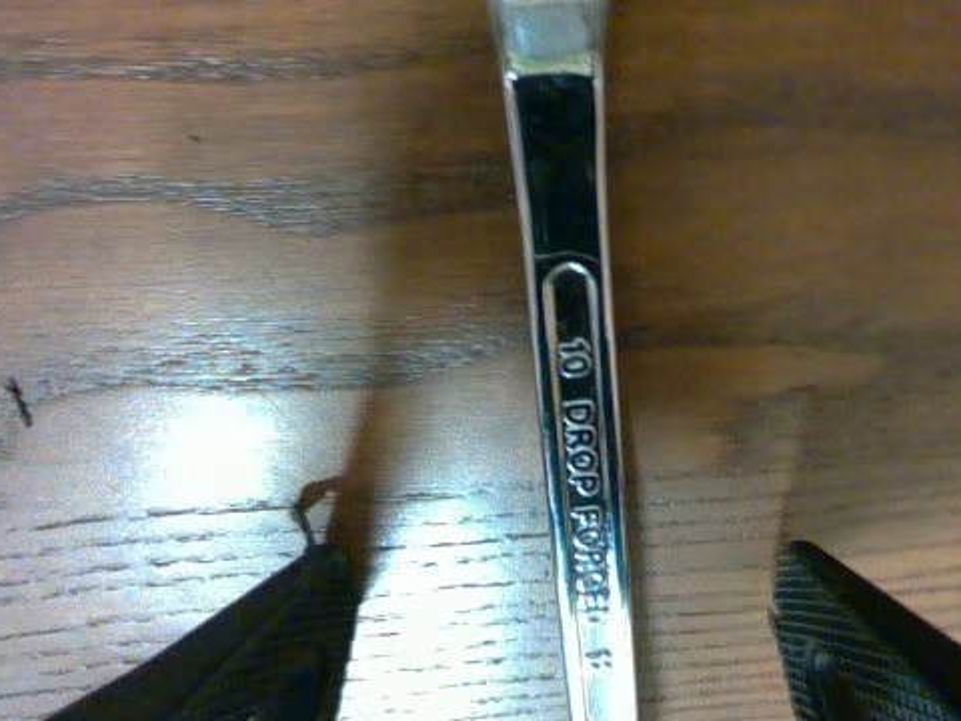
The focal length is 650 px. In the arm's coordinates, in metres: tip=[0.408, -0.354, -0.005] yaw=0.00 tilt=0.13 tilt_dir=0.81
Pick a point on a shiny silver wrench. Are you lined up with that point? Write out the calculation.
Shiny silver wrench: pixel (577, 371)
Spot straight below the gripper: (559, 596)
Error right in the picture ≈ 0.002 m
Error up in the picture ≈ 0.036 m
Picture right, in the arm's axes = (cos(yaw), sin(yaw)) = (cos(0.00), sin(0.00)) = (1.000, 0.000)
Picture up, in the arm's axes = (-sin(yaw), cos(yaw)) = (0.000, 1.000)
Move = error right × picture right + error up × picture up = 0.002 × (1.000, 0.000) + 0.036 × (0.000, 1.000) = (0.002, 0.036) m
New position = tip + move = (0.408, -0.354) + (0.002, 0.036) = (0.410, -0.318) m
Distance to move = √(0.002² + 0.036²) = 0.036 m
Lined up (within 0.02 m)? 0.036 ≥ 0.02, so no
